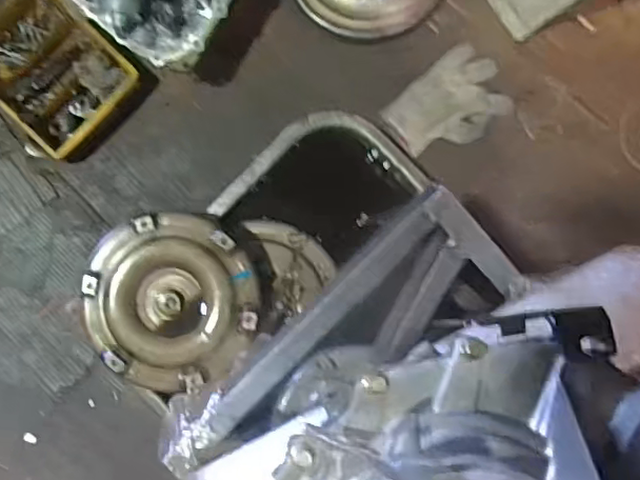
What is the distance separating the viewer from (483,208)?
1.08 meters

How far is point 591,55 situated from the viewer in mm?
1124

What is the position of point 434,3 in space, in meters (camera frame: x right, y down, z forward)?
(0.179, -0.392, 1.051)

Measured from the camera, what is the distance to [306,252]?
93.5 centimetres

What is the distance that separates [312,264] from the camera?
0.93m

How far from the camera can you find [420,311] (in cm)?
66.8

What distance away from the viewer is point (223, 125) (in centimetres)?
106.1

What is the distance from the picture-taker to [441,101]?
1.08 meters

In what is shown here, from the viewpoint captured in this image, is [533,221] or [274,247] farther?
[533,221]

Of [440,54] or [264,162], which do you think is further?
[440,54]

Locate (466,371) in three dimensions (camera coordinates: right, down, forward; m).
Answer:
(0.102, 0.096, 0.464)

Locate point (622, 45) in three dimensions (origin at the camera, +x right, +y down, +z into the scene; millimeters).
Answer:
(492, -326, 1133)

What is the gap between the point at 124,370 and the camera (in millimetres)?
789

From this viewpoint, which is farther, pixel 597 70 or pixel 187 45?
pixel 597 70

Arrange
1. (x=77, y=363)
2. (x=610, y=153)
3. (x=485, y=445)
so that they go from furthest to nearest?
(x=610, y=153)
(x=77, y=363)
(x=485, y=445)

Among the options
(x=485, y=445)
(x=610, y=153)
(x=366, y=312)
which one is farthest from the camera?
(x=610, y=153)

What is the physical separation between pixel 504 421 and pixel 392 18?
761mm

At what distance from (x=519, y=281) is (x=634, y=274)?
0.10 m

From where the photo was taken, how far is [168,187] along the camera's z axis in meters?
1.02

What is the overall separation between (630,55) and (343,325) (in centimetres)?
69.6

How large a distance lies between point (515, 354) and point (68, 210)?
809mm

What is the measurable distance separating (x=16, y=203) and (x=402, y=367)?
0.83 meters

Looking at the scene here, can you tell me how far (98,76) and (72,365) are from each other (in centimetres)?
51.1
